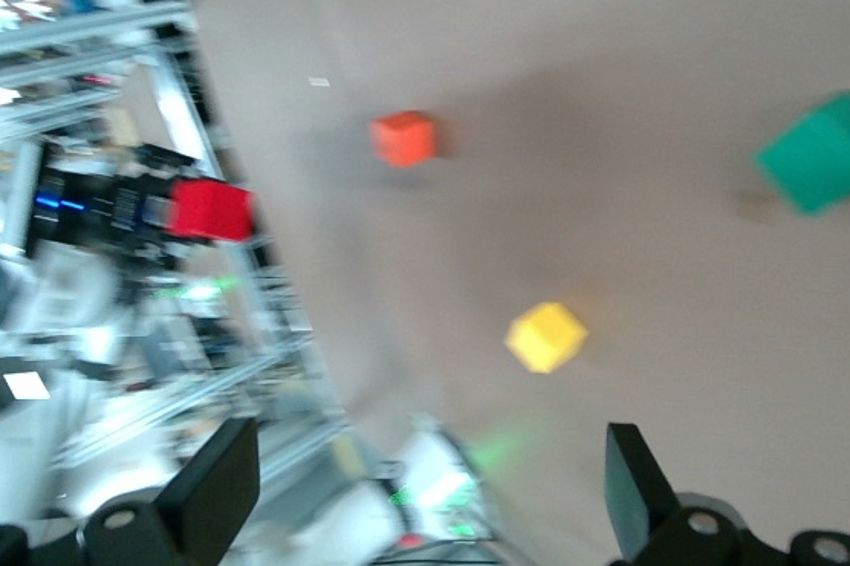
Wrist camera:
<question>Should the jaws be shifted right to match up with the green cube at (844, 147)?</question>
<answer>Yes.</answer>
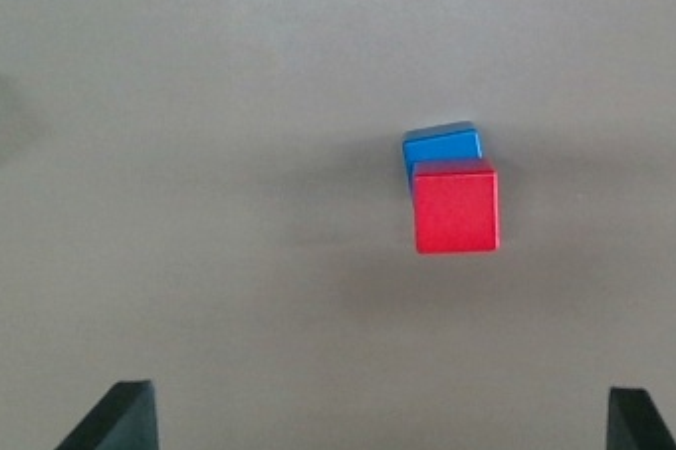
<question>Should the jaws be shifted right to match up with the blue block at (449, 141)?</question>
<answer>Yes.</answer>
